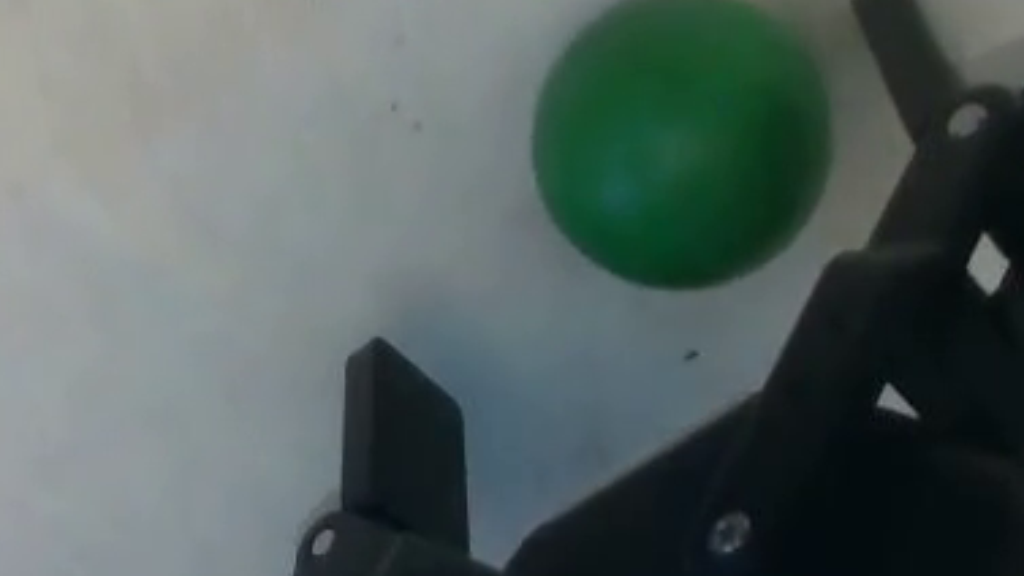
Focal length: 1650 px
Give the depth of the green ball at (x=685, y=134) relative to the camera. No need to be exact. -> 23 cm
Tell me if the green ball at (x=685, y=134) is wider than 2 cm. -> yes
